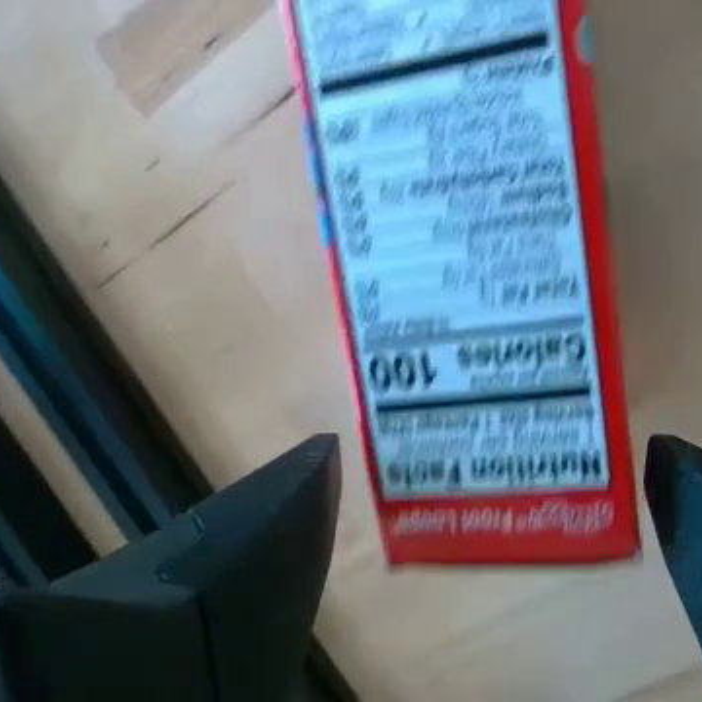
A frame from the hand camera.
* **planar end effector move to the red cereal box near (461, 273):** left: 8mm and up: 33mm
